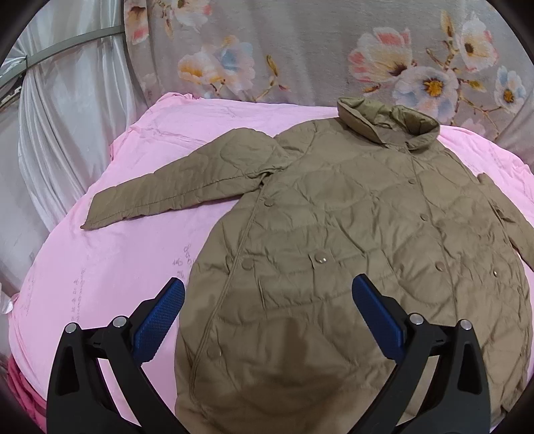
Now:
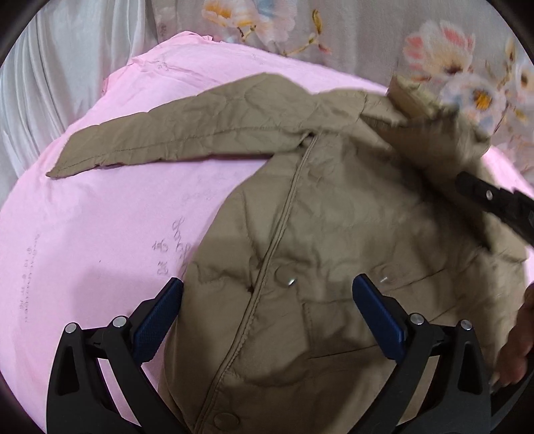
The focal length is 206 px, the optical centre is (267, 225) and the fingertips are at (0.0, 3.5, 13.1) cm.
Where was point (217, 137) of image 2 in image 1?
[205, 189]
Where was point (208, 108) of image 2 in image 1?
[197, 167]
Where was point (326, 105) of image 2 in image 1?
[281, 146]
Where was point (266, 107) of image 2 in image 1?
[235, 161]
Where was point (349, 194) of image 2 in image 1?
[289, 210]
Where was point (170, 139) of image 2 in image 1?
[174, 194]
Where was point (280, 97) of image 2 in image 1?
[245, 149]
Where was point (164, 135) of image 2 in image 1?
[169, 191]
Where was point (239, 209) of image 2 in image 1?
[220, 232]
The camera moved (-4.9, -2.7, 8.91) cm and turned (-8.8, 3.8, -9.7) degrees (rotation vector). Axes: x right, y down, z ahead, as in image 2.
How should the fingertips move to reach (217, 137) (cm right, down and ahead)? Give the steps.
In image 1: (205, 189)
Lens distortion: small
With the camera's turn undone = (205, 189) rotated by (8.8, -3.8, 9.7) degrees = (197, 142)
Disparity in x = 197 - 217 = -20 px
Pixels from centre = 197 - 267 = -70 px
Depth = (focal length * move right - pixels from centre * move ahead) / disparity = (206 * (-4.9) - (-70) * 8.91) / (-20) = (-1009.4 - (-623.7)) / (-20) = -385.7 / (-20) = 19.3 cm
Right of the camera ~ -5.2 cm
Down from the camera ~ -9.1 cm
Offset = (right, down, depth) - fingertips = (-5.2, -9.1, 19.3) - (0.0, 3.5, 13.1) = (-5.2, -12.6, 6.2) cm
Is that point where the fingertips would close? no
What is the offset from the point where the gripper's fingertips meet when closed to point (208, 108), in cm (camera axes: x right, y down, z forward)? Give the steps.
In image 1: (197, 167)
Lens distortion: too large to triangulate
Depth by eye ~ 22.1 cm
Right of the camera ~ -7.5 cm
Down from the camera ~ -14.8 cm
Offset = (right, down, depth) - fingertips = (-7.5, -14.8, 22.1) - (0.0, 3.5, 13.1) = (-7.5, -18.3, 9.0) cm
Is that point where the fingertips would close? no
